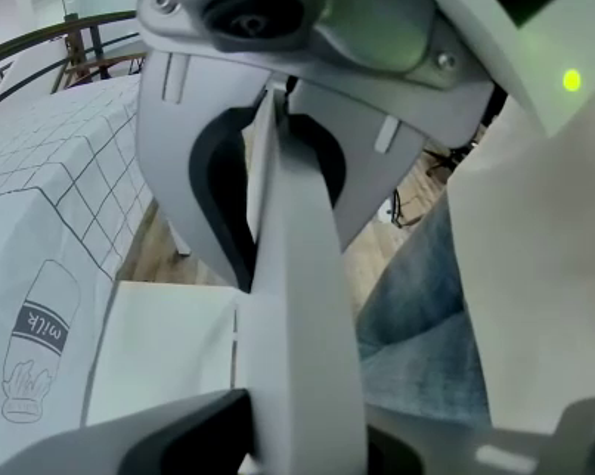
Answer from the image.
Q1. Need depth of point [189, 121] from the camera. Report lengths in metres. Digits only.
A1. 0.062

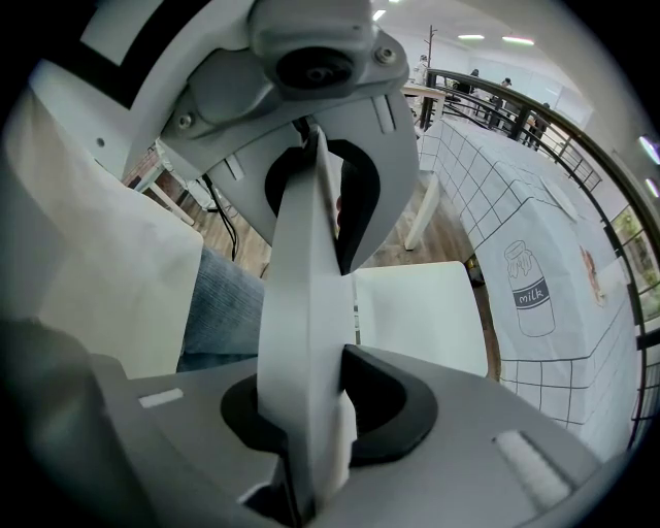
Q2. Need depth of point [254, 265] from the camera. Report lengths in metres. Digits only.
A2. 1.054

